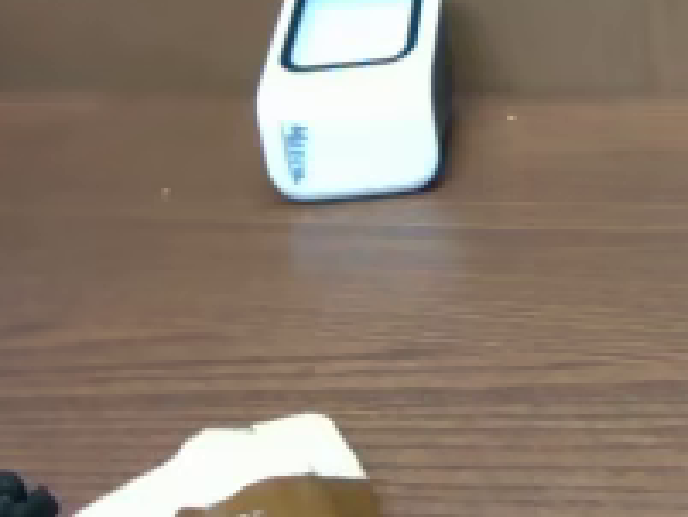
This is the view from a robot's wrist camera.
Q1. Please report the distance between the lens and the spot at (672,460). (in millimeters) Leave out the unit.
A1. 369

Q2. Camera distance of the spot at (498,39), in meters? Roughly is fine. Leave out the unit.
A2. 0.67

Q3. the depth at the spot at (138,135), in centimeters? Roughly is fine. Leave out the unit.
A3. 75

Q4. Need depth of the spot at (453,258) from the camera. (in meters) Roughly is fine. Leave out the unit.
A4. 0.52

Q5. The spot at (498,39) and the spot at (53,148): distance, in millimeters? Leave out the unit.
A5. 285

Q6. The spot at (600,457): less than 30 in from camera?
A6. yep

